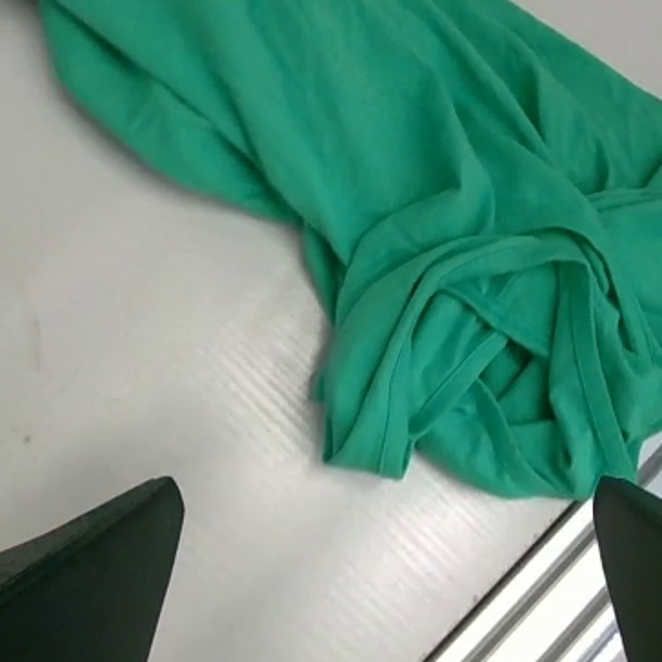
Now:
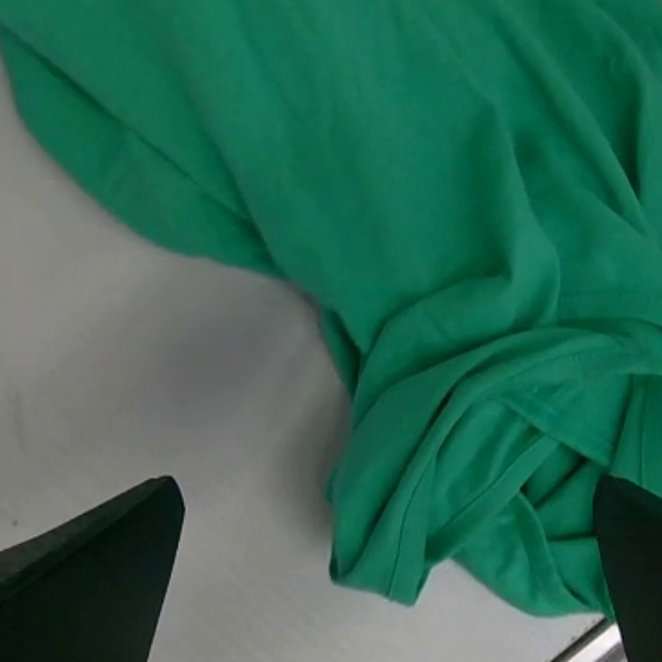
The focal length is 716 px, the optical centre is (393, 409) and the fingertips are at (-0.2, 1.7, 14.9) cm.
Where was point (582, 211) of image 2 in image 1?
[506, 152]
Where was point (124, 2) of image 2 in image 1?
out of view
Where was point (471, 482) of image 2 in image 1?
[441, 366]
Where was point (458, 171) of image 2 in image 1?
[412, 117]
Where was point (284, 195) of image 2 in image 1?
[280, 130]
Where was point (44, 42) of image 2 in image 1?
[92, 9]
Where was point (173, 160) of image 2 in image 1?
[190, 103]
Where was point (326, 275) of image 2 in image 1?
[314, 194]
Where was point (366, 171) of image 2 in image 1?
[343, 114]
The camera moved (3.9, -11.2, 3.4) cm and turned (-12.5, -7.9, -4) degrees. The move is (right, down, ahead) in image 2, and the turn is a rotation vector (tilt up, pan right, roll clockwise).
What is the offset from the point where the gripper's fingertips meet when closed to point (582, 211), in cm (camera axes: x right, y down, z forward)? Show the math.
In image 1: (506, 152)
Lens distortion: small
Without the rotation = (506, 152) rotated by (12.5, 7.9, 4) degrees = (656, -43)
Disparity in y = -43 - 211 = -254 px
Pixels from centre = -43 - 409 = -452 px
Depth = (focal length * move down - pixels from centre * move ahead) / disparity = (716 * (-11.2) - (-452) * 3.4) / (-254) = (-8019.2 - (-1536.8)) / (-254) = -6482.4 / (-254) = 25.5 cm
Right of the camera = (x - centre x) * depth / focal length = (582 - 393) * 25.5 / 716 = 6.7 cm
Down from the camera = (y - centre y) * depth / focal length = (211 - 409) * 25.5 / 716 = -7.1 cm
Offset = (right, down, depth) - fingertips = (6.7, -7.1, 25.5) - (-0.2, 1.7, 14.9) = (6.9, -8.8, 10.6) cm
Between the fingers? no
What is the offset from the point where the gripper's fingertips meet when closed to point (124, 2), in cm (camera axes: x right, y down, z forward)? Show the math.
In image 1: out of view, so can't triangulate
Depth by eye ≈ 22.0 cm
Right of the camera ≈ -8.4 cm
Down from the camera ≈ -12.7 cm
Offset = (right, down, depth) - fingertips = (-8.4, -12.7, 22.0) - (-0.2, 1.7, 14.9) = (-8.2, -14.4, 7.1) cm
Between the fingers? no
